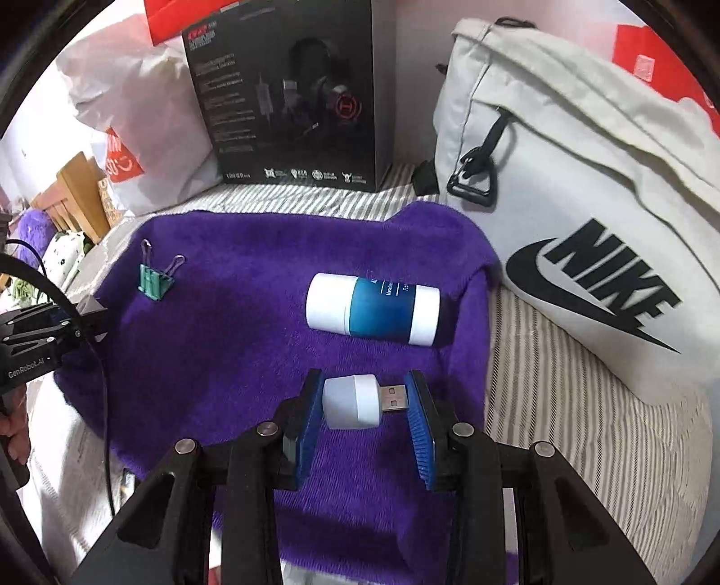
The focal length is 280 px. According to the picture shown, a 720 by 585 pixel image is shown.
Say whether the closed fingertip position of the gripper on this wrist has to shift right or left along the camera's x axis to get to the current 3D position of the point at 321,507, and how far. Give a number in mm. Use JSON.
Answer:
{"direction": "left", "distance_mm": 25}

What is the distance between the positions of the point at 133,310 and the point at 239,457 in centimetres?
23.4

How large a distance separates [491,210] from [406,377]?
0.393 feet

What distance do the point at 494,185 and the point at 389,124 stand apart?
0.172 meters

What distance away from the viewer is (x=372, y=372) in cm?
16.2

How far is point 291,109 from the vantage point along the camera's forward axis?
8.33 inches

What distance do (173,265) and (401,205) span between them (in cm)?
23.8

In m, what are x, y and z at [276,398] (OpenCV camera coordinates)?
(-0.054, 0.056, 0.154)

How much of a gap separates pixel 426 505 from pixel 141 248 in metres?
0.328

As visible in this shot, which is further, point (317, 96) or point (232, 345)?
point (317, 96)

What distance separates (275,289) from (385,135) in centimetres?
19.8

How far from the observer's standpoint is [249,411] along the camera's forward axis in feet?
0.491

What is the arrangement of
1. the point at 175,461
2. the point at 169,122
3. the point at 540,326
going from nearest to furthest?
the point at 175,461 < the point at 540,326 < the point at 169,122

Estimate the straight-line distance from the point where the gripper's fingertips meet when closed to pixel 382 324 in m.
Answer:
0.035

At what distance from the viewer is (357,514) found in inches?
4.53

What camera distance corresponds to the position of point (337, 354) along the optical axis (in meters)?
0.169

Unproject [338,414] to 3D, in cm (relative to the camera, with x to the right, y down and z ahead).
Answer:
(-1.1, 4.3, 10.4)

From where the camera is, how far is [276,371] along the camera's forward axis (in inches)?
6.48

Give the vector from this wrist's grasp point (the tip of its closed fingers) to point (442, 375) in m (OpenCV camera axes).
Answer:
(0.045, 0.005, 0.028)

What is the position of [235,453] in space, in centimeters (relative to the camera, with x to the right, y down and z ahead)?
(-3.7, 4.1, 6.4)

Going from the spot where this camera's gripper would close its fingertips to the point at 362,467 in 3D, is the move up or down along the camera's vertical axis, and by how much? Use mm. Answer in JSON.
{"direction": "down", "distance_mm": 50}

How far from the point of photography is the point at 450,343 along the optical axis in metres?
0.165

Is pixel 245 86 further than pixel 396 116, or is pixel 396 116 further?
pixel 396 116

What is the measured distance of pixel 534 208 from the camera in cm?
13.5

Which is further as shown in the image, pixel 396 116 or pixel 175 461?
pixel 396 116

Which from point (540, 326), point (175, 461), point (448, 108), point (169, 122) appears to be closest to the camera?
point (175, 461)

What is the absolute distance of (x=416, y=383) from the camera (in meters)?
0.106
